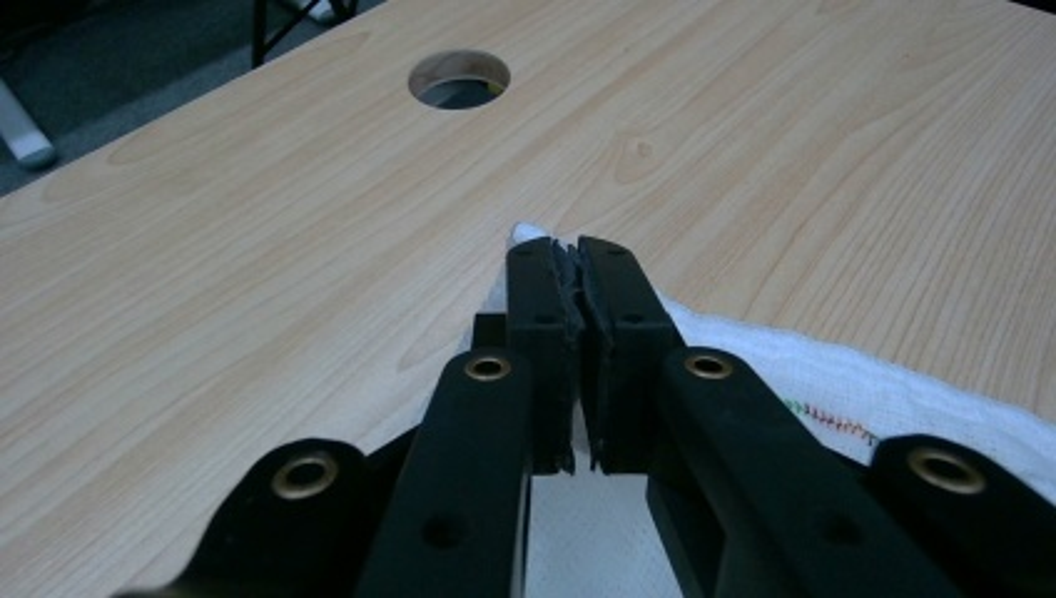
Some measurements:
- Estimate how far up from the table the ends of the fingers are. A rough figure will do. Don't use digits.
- seventy millimetres
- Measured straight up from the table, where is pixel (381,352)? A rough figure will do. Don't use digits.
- zero millimetres
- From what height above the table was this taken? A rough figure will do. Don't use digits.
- one hundred fifty-six millimetres
